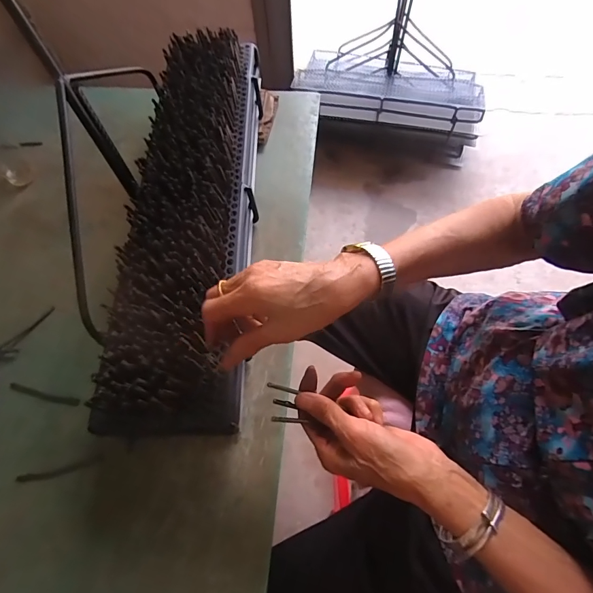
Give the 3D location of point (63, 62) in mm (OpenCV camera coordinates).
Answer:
(-943, -946, 1535)

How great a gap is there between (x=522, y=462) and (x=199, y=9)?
1.809 m

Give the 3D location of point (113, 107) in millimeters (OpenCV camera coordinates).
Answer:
(-343, -354, 708)

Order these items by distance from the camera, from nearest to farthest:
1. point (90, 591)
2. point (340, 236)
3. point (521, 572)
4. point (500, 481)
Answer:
point (521, 572), point (500, 481), point (90, 591), point (340, 236)

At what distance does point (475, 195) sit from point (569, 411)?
50.14 inches

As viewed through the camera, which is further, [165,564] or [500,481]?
[165,564]

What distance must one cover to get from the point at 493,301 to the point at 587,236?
0.182 meters

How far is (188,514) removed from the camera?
1.323ft

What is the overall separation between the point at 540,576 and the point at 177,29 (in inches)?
77.44

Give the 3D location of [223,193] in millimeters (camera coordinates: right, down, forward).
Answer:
(-92, -130, 477)

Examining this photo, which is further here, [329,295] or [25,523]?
[25,523]

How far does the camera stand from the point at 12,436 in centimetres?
45.4

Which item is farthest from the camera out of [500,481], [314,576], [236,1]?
[236,1]

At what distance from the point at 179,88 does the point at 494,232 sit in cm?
45.8

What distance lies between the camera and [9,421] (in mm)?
461

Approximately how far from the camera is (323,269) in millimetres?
315

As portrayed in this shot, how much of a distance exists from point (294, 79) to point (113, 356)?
140.9 cm

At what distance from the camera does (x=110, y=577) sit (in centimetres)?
38.8

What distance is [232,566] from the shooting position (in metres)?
0.388

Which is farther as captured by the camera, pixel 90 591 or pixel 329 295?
pixel 90 591

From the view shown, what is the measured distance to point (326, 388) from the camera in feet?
1.170

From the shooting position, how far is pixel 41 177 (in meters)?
0.601

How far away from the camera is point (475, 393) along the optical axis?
400 mm
